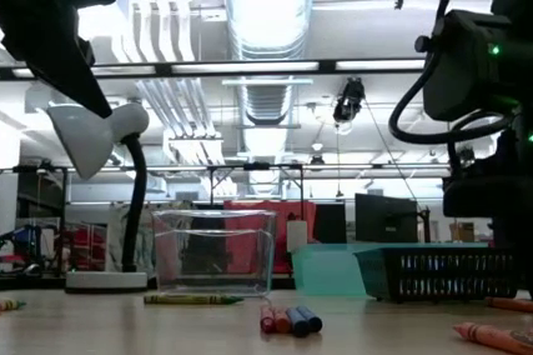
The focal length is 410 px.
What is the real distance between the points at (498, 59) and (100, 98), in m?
0.31
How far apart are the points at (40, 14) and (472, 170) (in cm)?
37.7
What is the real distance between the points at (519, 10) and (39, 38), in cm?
37.4
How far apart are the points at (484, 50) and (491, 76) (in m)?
0.02
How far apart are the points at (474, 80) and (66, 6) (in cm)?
31.1
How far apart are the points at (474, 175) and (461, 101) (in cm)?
8.6
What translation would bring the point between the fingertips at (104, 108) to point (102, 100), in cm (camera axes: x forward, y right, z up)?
-1.6, 0.4, 0.2
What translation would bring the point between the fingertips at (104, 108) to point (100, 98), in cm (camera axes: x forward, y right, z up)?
-1.7, 0.3, 0.4
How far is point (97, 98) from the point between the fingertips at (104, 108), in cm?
1.8
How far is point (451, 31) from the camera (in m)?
0.29
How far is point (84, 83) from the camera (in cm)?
35.1
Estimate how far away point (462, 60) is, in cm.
28.2
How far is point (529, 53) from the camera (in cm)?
28.4
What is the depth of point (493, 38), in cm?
28.2
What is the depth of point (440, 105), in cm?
30.5
